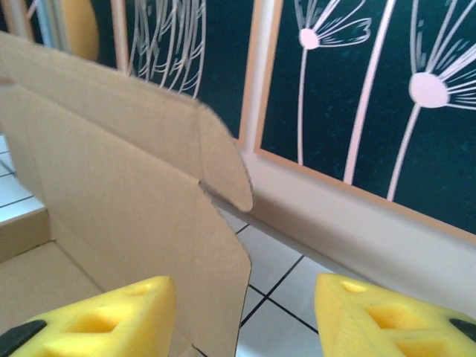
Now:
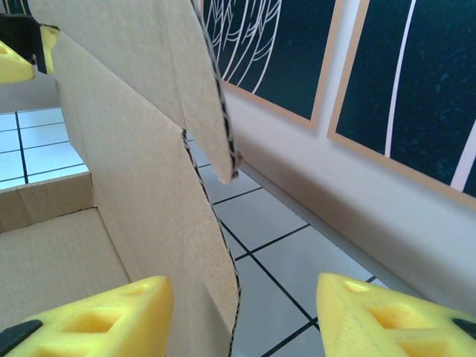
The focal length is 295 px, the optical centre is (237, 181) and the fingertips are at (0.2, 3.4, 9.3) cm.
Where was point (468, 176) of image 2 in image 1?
[353, 174]
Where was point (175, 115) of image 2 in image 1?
[195, 173]
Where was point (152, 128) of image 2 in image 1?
[167, 179]
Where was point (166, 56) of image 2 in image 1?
[195, 144]
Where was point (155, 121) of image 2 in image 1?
[171, 175]
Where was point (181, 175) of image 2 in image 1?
[197, 206]
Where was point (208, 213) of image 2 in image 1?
[225, 226]
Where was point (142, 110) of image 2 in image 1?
[157, 167]
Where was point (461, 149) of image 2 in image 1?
[346, 156]
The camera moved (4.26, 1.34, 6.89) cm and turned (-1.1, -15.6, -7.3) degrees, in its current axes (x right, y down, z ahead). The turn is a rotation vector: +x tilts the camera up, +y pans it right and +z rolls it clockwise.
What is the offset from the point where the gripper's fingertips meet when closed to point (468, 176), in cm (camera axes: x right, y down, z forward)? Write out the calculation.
In image 1: (353, 174)
Lens distortion: small, but the point shifts too little to triangulate reliably
Depth ≈ 25.9 cm
Right of the camera ≈ 20.5 cm
Down from the camera ≈ -0.4 cm
From the fingertips = (right, down, depth) − fingertips = (20.5, -0.4, 25.9) − (0.2, 3.4, 9.3) = (20.3, -3.8, 16.6) cm
Is that point where the fingertips would close? no
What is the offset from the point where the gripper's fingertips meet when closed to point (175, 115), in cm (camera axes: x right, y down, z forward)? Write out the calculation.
In image 1: (195, 173)
Lens distortion: small
With the camera's turn undone = (195, 173) rotated by (1.1, 15.6, 7.3) degrees = (277, 167)
Shift in x = 277 − 175 = 102 px
Pixels from centre = 277 − 237 = 40 px
Depth = (focal length × move right − pixels from centre × move ahead) / shift = (295 × 4.26 − 40 × 6.89) / 102 = (1256.7 − 275.6) / 102 = 981.1 / 102 = 9.6 cm
Right of the camera = (x − centre x) × depth / focal length = (175 − 237) × 9.6 / 295 = -2.0 cm
Down from the camera = (y − centre y) × depth / focal length = (115 − 181) × 9.6 / 295 = -2.1 cm
From the fingertips = (right, down, depth) − fingertips = (-2.0, -2.1, 9.6) − (0.2, 3.4, 9.3) = (-2.2, -5.5, 0.3) cm
Is that point where the fingertips would close? no
